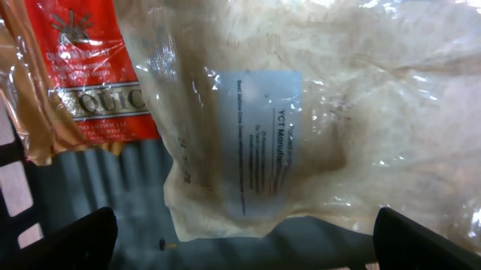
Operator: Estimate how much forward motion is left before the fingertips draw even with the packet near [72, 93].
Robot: Something like 4 cm.
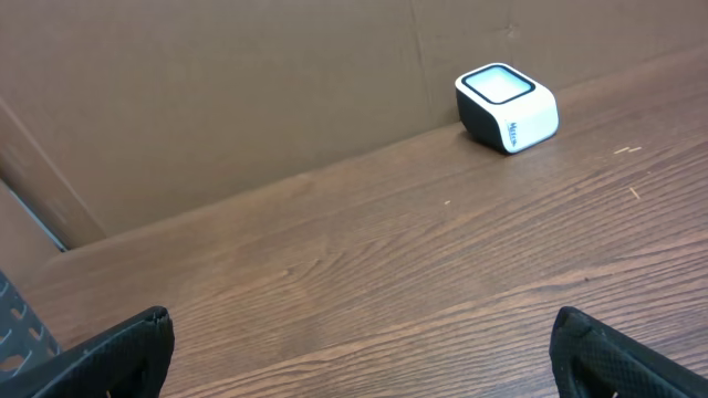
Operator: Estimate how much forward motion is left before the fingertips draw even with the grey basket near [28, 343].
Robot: Something like 12 cm.
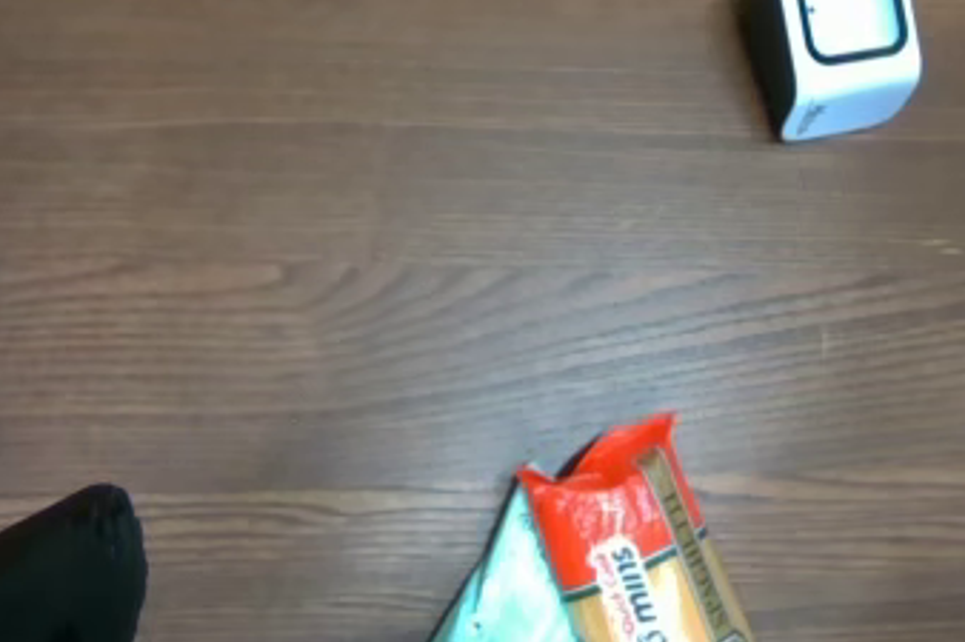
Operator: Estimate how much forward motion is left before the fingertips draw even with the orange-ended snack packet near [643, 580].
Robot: Something like 27 cm.
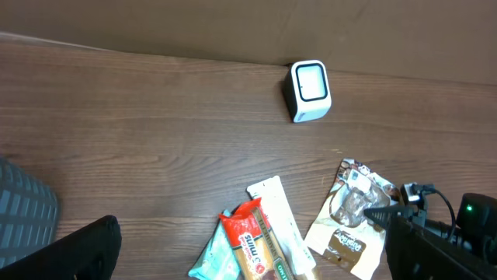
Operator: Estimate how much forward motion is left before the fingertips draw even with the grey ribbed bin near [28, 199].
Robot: Something like 21 cm.
